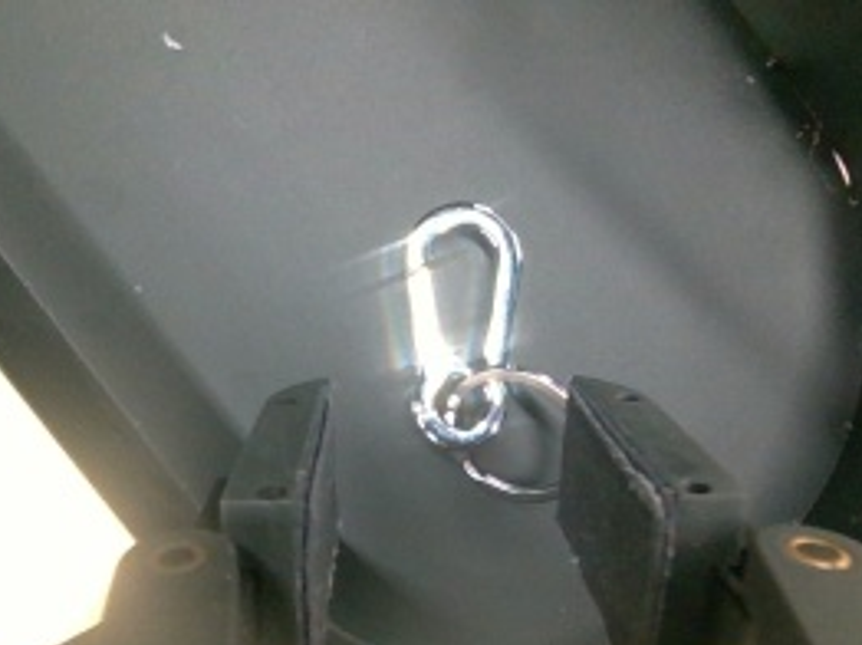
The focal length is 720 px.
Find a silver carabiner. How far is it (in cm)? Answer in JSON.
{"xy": [462, 218], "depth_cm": 14.8}
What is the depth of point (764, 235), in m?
0.146
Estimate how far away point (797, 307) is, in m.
0.146
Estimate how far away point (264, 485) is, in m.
0.076
